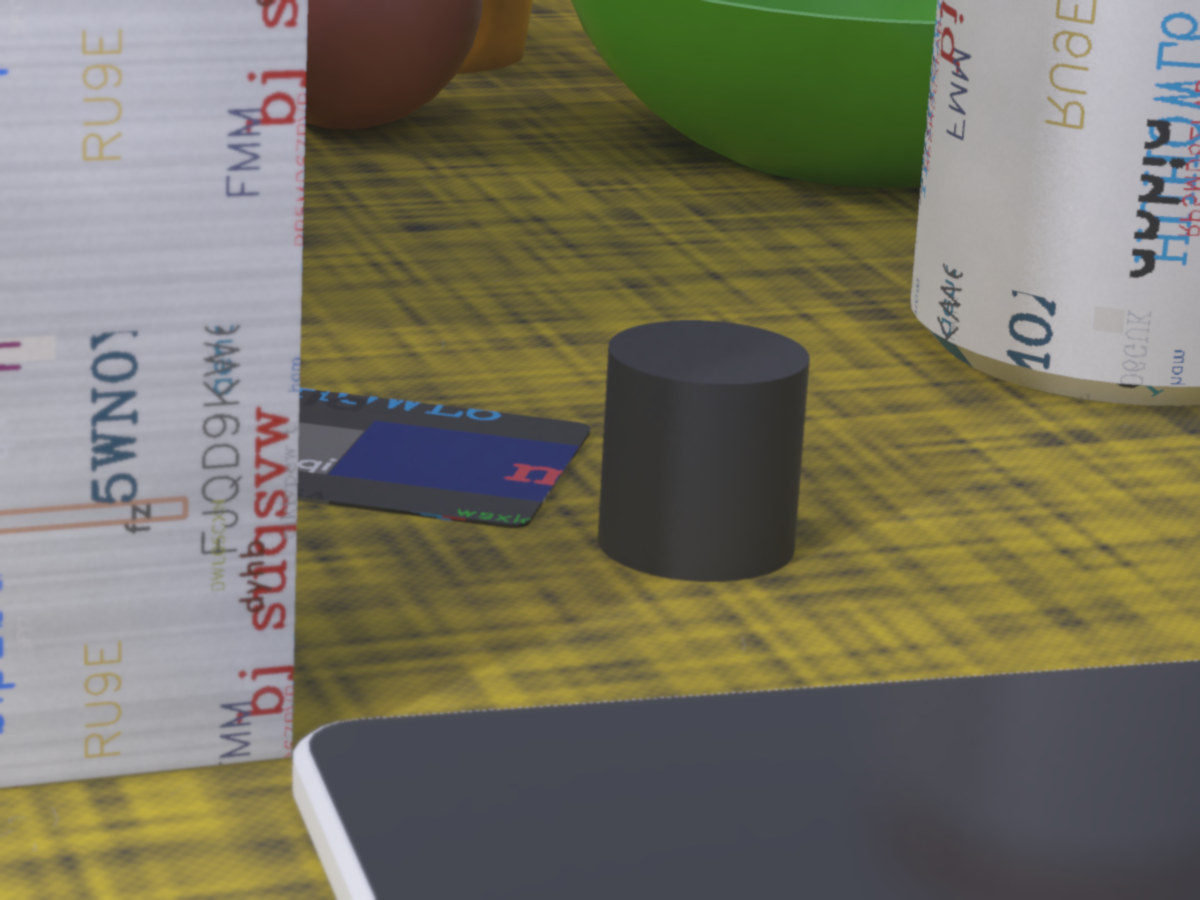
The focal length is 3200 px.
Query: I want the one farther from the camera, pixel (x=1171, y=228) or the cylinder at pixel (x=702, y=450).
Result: Probably pixel (x=1171, y=228).
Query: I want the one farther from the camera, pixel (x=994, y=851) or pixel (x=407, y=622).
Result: Probably pixel (x=407, y=622).
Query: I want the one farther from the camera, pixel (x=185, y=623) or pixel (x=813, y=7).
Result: Probably pixel (x=813, y=7).
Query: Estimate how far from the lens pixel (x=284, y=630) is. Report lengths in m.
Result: Depth: 0.442m.
